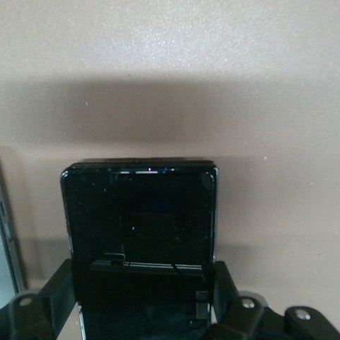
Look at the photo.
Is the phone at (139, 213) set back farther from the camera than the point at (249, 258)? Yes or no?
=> No.
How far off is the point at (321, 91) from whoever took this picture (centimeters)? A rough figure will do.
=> 13
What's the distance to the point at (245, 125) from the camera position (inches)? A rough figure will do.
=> 5
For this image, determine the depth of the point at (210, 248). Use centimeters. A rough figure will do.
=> 13
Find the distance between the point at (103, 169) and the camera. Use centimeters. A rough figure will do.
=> 12
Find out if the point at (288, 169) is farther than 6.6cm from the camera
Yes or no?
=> Yes.
